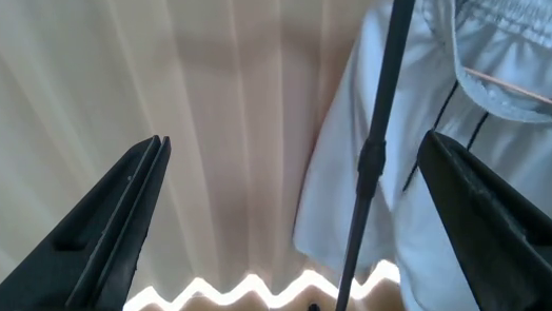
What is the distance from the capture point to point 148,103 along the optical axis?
0.59 m

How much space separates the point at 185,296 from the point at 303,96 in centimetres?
77.4

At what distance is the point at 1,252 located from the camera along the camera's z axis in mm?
792

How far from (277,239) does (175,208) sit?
0.28 m

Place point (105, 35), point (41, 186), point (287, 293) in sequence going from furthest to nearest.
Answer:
1. point (287, 293)
2. point (41, 186)
3. point (105, 35)

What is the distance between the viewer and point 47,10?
0.47 metres

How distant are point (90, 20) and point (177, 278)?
2.400ft

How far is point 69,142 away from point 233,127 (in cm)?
30.4

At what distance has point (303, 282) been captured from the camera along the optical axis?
1.04 m

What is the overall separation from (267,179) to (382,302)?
621 mm

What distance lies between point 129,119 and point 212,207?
27.9cm

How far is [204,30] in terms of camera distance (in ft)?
1.70

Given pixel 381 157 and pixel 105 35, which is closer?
pixel 381 157

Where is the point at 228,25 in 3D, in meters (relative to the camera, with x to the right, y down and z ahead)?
(-0.073, -0.196, 0.516)

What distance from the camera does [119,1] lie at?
1.559 ft

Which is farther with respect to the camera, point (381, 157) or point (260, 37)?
point (260, 37)

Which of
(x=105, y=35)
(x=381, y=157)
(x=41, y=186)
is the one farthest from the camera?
(x=41, y=186)

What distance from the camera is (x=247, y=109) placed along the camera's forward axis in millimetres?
615

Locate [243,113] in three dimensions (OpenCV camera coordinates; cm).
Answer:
(-5.8, -7.7, 62.1)

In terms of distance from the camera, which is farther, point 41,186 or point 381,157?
point 41,186

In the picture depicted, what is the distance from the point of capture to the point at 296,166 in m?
0.72

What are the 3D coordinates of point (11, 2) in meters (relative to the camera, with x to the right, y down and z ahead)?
(-0.364, -0.210, 0.458)

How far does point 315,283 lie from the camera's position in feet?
3.41
